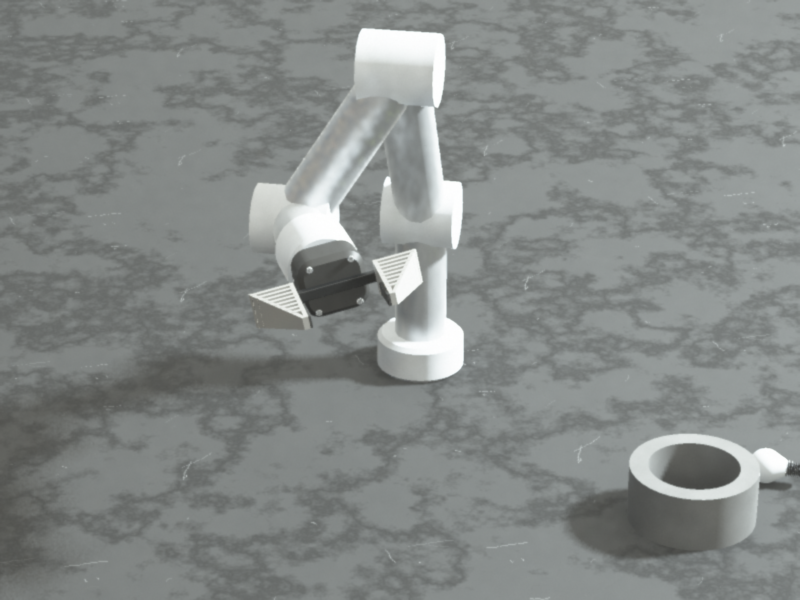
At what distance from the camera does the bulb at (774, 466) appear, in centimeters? 202
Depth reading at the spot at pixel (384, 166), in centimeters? 264
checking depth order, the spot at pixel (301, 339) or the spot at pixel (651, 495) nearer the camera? spot at pixel (651, 495)
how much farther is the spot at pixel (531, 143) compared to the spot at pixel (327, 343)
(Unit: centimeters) 44
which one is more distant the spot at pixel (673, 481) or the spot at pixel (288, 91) spot at pixel (288, 91)
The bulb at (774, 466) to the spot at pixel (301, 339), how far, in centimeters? 49
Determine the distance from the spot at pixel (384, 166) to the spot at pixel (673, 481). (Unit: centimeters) 74
